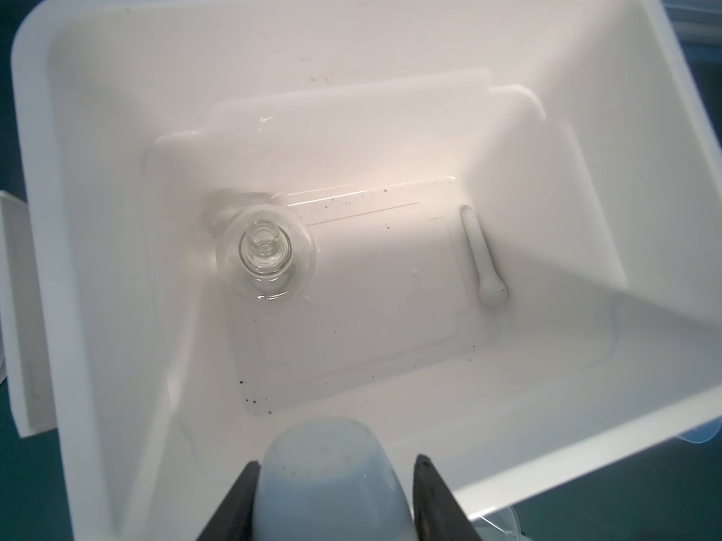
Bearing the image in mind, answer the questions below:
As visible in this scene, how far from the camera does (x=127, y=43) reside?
13.9cm

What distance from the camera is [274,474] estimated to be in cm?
7.5

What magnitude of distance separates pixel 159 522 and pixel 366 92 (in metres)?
0.254

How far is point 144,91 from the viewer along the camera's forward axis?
15.8cm

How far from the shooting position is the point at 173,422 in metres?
0.152

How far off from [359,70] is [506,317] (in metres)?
0.252

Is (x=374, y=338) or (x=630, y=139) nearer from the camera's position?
(x=630, y=139)

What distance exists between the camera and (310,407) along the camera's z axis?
264mm

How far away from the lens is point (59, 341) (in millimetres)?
107

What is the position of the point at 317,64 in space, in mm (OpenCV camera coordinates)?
(-27, -111, 185)

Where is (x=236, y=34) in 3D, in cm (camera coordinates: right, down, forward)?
(-6.2, -10.7, 15.4)

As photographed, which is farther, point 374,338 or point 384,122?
point 374,338

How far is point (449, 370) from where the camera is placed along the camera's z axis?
0.301 m

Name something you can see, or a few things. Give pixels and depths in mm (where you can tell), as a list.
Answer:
- white pestle (481, 255): 324 mm
- white cup (330, 482)
- round glass flask (265, 255)

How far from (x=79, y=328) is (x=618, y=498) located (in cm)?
47.1

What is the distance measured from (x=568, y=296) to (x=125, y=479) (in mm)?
312

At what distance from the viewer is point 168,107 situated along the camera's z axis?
17.1cm

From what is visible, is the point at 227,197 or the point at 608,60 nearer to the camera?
the point at 608,60
